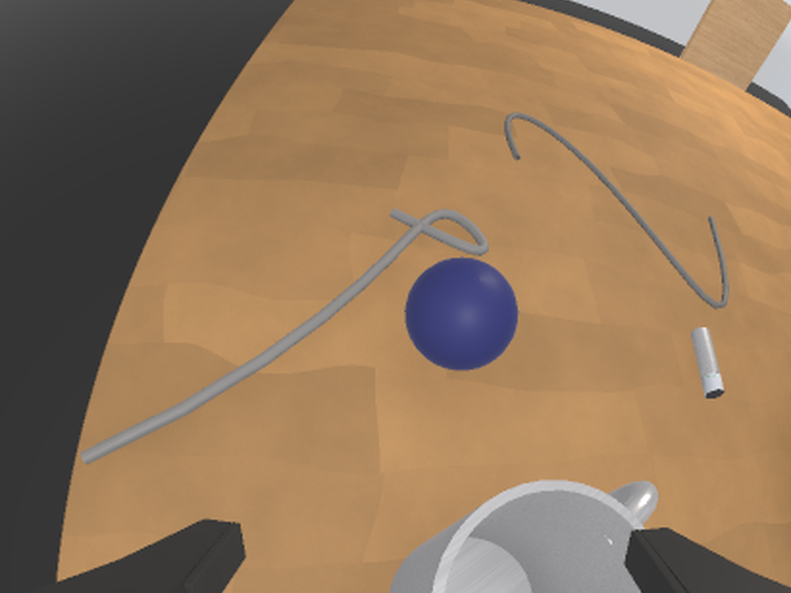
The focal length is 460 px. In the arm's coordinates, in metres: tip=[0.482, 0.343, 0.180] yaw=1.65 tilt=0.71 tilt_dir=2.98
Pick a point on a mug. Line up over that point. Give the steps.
Mug: at (528, 570)
Going straight down, the gripper lands at: (383, 576)
Gap right in the image ~ 0.065 m
Gap up in the image ~ 0.003 m
Image right, in the arm's axes = (cos(yaw), sin(yaw)) = (cos(1.65), sin(1.65)) = (-0.079, 0.997)
Image up, in the arm's axes = (-sin(yaw), cos(yaw)) = (-0.997, -0.079)
Move = gap right * image right + gap up * image up = 0.065 * (-0.079, 0.997) + 0.003 * (-0.997, -0.079) = (-0.008, 0.065) m
New position = tip + move = (0.482, 0.343) + (-0.008, 0.065) = (0.474, 0.408) m
Length of the move = sqrt((-0.008)**2 + 0.065**2) = 0.065 m
Lined up before moving (within 0.02 m)? 0.065 >= 0.02, so no
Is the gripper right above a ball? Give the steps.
Ball: at (460, 314)
Going straight down, the gripper lands at: (383, 576)
Gap right in the image ~ 0.023 m
Gap up in the image ~ 0.109 m
Image right, in the arm's axes = (cos(yaw), sin(yaw)) = (cos(1.65), sin(1.65)) = (-0.079, 0.997)
Image up, in the arm's axes = (-sin(yaw), cos(yaw)) = (-0.997, -0.079)
Move = gap right * image right + gap up * image up = 0.023 * (-0.079, 0.997) + 0.109 * (-0.997, -0.079) = (-0.110, 0.014) m
New position = tip + move = (0.482, 0.343) + (-0.110, 0.014) = (0.372, 0.357) m
Length of the move = sqrt((-0.110)**2 + 0.014**2) = 0.111 m
Lined up (within 0.02 m)? 0.111 >= 0.02, so no
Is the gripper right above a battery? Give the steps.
Battery: at (707, 362)
Going straight down, the gripper lands at: (383, 576)
Gap right in the image ~ 0.207 m
Gap up in the image ~ 0.128 m
Image right, in the arm's axes = (cos(yaw), sin(yaw)) = (cos(1.65), sin(1.65)) = (-0.079, 0.997)
Image up, in the arm's axes = (-sin(yaw), cos(yaw)) = (-0.997, -0.079)
Move = gap right * image right + gap up * image up = 0.207 * (-0.079, 0.997) + 0.128 * (-0.997, -0.079) = (-0.144, 0.196) m
New position = tip + move = (0.482, 0.343) + (-0.144, 0.196) = (0.338, 0.539) m
Length of the move = sqrt((-0.144)**2 + 0.196**2) = 0.243 m
Lined up (within 0.02 m)? 0.243 >= 0.02, so no
